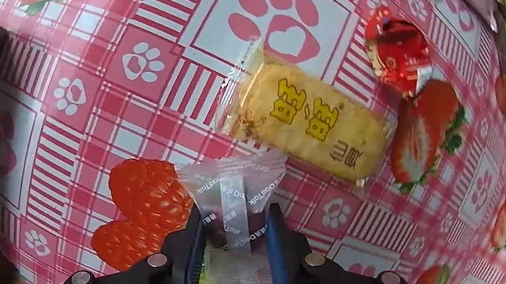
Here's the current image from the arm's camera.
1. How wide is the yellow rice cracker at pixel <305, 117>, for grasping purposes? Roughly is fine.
roughly 0.04 m
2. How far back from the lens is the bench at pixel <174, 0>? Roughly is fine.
roughly 0.10 m
